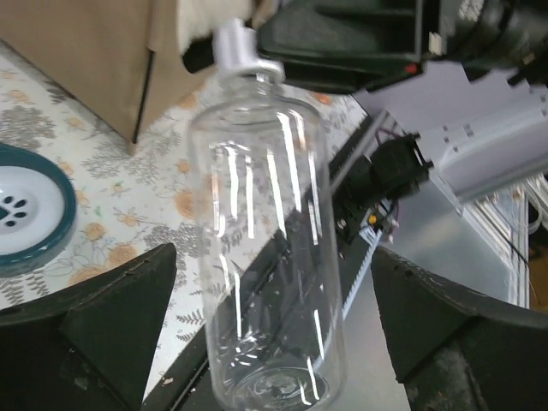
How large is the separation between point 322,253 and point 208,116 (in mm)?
80

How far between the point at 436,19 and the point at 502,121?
0.36 m

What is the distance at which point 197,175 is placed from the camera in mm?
155

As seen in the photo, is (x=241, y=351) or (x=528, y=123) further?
(x=528, y=123)

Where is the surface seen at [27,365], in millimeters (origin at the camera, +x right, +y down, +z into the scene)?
(-46, 29, 61)

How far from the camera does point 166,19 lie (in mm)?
300

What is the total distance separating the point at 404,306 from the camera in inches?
4.33

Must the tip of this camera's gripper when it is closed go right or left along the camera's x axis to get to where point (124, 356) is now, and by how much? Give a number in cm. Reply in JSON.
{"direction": "left", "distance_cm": 4.3}

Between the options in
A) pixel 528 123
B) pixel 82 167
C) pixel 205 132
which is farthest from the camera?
pixel 528 123

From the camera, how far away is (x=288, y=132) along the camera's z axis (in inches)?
5.68

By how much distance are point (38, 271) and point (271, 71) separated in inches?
11.61

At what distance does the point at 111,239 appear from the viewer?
0.36 metres

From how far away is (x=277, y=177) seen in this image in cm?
14.5

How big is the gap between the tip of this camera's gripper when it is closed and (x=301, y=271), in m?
0.02

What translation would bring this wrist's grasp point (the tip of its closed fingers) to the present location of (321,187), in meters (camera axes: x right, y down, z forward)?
(0.023, -0.029, 0.003)

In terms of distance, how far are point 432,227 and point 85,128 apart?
2.177ft

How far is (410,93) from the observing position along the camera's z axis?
757mm

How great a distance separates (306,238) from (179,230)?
11.22 inches

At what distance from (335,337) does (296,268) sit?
0.130 ft

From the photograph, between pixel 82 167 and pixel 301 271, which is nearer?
pixel 301 271

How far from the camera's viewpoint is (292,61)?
0.16 m

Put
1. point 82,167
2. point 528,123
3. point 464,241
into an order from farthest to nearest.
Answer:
point 464,241, point 528,123, point 82,167

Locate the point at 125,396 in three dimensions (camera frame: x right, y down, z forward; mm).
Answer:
(-46, 57, 101)

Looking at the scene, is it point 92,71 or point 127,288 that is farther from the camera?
point 92,71

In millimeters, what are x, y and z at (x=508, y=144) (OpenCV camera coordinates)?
(501, -139, 710)

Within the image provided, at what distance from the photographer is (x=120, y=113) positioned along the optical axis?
0.37 meters

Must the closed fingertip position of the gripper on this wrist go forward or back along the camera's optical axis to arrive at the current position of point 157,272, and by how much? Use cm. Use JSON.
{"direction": "back", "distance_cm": 2.2}
